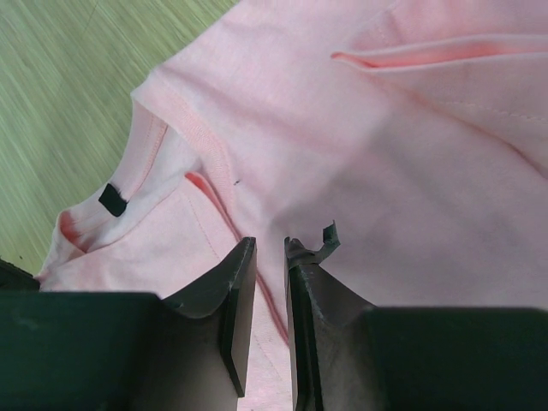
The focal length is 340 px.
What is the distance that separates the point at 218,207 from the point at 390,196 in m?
0.085

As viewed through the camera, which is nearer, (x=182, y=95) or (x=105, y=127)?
(x=182, y=95)

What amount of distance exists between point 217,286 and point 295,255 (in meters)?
0.039

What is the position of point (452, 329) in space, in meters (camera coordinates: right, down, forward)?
(0.017, 0.012, 0.033)

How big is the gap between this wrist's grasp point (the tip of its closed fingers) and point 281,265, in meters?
0.015

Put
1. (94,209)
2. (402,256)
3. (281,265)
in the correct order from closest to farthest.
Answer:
(402,256) < (281,265) < (94,209)

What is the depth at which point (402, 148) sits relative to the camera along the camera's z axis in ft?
0.394

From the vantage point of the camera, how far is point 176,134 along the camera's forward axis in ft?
0.594

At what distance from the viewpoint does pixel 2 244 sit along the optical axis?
0.365m

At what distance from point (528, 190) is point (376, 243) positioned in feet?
0.171

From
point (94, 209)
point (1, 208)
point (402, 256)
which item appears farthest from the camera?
point (1, 208)

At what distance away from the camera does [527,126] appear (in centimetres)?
10.0

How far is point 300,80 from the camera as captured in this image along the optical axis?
0.138 m

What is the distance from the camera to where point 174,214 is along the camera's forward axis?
18.9cm

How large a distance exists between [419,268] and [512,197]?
1.52 inches

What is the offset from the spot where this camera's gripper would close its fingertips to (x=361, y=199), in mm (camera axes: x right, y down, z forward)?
(37, -20, -17)

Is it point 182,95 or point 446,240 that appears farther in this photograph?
point 182,95

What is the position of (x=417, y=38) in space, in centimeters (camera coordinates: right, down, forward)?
(4.8, -5.7, 11.2)

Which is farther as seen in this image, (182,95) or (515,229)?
(182,95)

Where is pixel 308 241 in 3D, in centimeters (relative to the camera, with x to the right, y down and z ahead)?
(1.5, 1.6, 14.8)

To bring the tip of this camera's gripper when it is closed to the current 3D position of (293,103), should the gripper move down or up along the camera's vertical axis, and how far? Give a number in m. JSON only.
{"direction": "up", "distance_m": 0.061}

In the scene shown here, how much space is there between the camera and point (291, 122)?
14.3cm

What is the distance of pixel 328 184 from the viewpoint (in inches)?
5.44

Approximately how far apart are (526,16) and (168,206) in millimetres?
173

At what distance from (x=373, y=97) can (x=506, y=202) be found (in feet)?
0.187

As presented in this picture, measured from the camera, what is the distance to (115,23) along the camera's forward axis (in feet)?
0.659

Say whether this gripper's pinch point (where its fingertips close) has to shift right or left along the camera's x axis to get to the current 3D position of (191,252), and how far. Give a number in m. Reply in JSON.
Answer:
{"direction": "left", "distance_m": 0.044}
